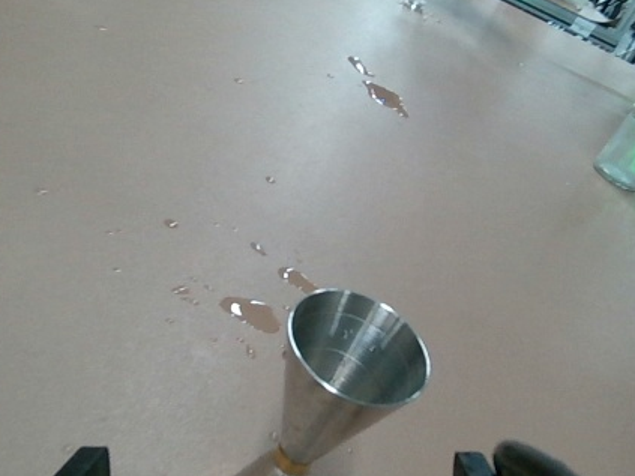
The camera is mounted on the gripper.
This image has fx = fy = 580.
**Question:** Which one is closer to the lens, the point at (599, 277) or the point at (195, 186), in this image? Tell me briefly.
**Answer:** I'd say the point at (195, 186).

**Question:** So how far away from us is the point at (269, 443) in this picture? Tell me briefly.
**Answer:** Somewhere near 28.1 centimeters.

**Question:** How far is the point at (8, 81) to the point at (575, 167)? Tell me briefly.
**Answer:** About 68.5 centimeters apart.

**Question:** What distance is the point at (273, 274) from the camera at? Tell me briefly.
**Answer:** It's about 38.3 centimeters away.

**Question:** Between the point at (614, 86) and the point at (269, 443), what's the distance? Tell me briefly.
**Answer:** About 138.7 centimeters, straight-line.

